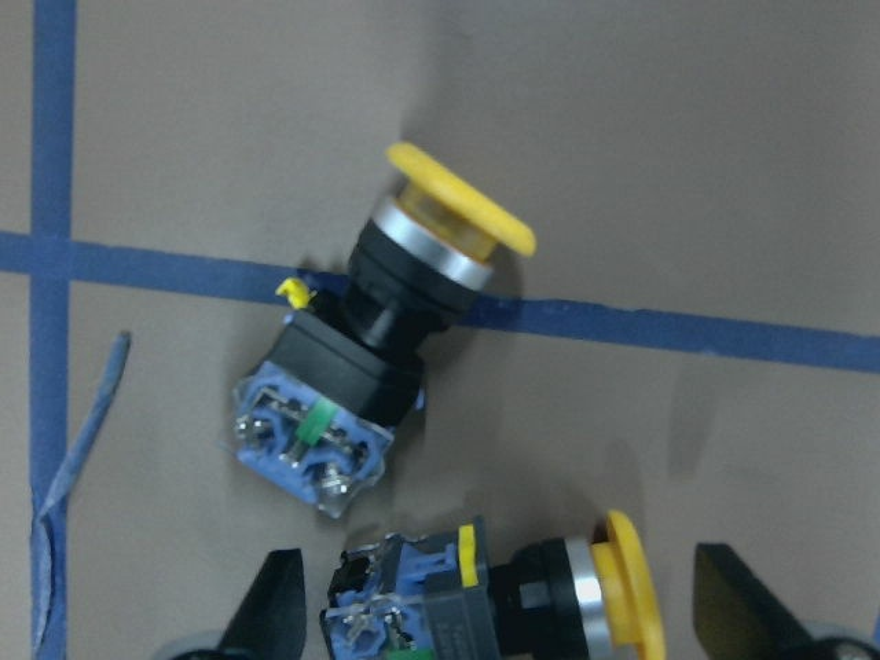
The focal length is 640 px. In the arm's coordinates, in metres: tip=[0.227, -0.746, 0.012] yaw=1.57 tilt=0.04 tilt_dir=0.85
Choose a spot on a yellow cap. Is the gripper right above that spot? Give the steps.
Yellow cap: at (437, 198)
Going straight down, the gripper lands at: (493, 561)
Gap right in the image ≈ -0.013 m
Gap up in the image ≈ 0.088 m
Image right, in the arm's axes = (cos(yaw), sin(yaw)) = (cos(1.57), sin(1.57)) = (0.001, 1.000)
Image up, in the arm's axes = (-sin(yaw), cos(yaw)) = (-1.000, 0.001)
Move = gap right × image right + gap up × image up = -0.013 × (0.001, 1.000) + 0.088 × (-1.000, 0.001) = (-0.088, -0.013) m
New position = tip + move = (0.227, -0.746) + (-0.088, -0.013) = (0.139, -0.759) m
Length of the move = √((-0.088)² + (-0.013)²) = 0.089 m
Lined up (within 0.02 m)? 0.089 ≥ 0.02, so no
